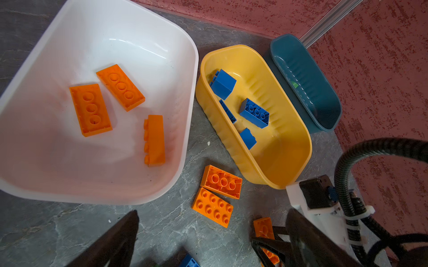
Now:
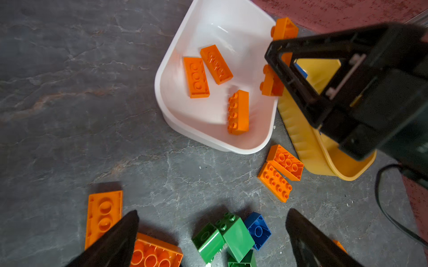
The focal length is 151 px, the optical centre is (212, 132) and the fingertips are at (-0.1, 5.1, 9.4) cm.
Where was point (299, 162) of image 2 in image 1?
[236, 177]
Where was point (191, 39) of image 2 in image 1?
[82, 61]
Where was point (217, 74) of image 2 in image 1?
[124, 98]
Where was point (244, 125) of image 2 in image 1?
[156, 157]
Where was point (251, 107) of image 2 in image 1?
[169, 132]
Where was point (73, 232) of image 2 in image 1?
out of view
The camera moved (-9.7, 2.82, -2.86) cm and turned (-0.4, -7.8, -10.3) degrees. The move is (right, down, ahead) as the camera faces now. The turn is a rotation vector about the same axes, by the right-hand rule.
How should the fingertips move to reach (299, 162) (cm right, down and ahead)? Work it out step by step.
Same point in image 1: (236, 177)
Lens distortion: small
Corrected for the turn = (236, 177) rotated by (0.4, 7.8, 10.3) degrees = (249, 183)
Disparity in x = 249 - 299 = -50 px
Pixels from centre = 249 - 212 = 37 px
Depth = (focal length × move right - pixels from centre × move ahead) / disparity = (151 × (-9.7) - 37 × (-2.86)) / (-50) = (-1464.7 - (-105.82)) / (-50) = -1358.88 / (-50) = 27.2 cm
Right of the camera ≈ 15.7 cm
Down from the camera ≈ 5.0 cm
Offset = (right, down, depth) - fingertips = (15.7, 5.0, 27.2) - (-0.1, 5.1, 9.4) = (15.8, -0.1, 17.8) cm
Between the fingers? no
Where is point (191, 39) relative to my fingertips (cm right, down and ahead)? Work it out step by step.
Same point in image 1: (82, 61)
Lens distortion: small
Corrected for the turn = (82, 61) rotated by (0.4, 7.8, 10.3) degrees = (127, 48)
Disparity in x = 127 - 191 = -64 px
Pixels from centre = 127 - 212 = -85 px
Depth = (focal length × move right - pixels from centre × move ahead) / disparity = (151 × (-9.7) - (-85) × (-2.86)) / (-64) = (-1464.7 - 243.1) / (-64) = -1707.8 / (-64) = 26.7 cm
Right of the camera ≈ -3.8 cm
Down from the camera ≈ -15.5 cm
Offset = (right, down, depth) - fingertips = (-3.8, -15.5, 26.7) - (-0.1, 5.1, 9.4) = (-3.7, -20.6, 17.3) cm
Between the fingers? no
